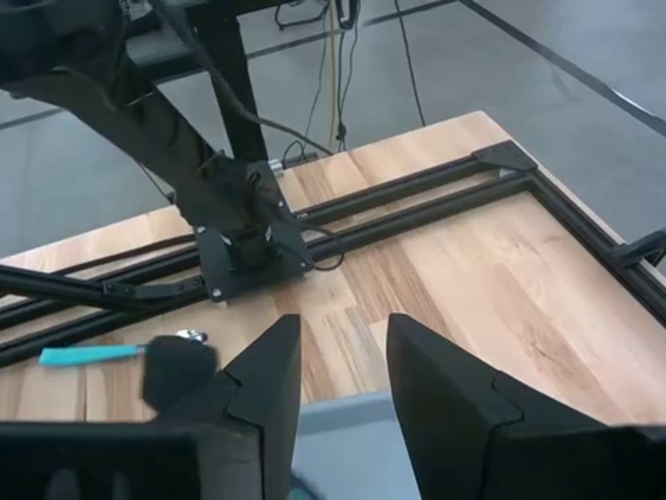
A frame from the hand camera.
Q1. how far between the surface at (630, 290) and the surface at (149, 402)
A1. 49.2 centimetres

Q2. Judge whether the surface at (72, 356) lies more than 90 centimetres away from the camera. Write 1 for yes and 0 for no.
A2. 0

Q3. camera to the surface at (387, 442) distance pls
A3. 41.0 centimetres

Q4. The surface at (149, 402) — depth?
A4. 25.3 centimetres

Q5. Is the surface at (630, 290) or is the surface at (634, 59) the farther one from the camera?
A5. the surface at (634, 59)

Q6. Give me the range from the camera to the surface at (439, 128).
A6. 71.1 centimetres

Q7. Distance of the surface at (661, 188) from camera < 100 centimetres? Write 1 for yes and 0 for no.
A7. 0

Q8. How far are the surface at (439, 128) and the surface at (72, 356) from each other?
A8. 59.4 centimetres

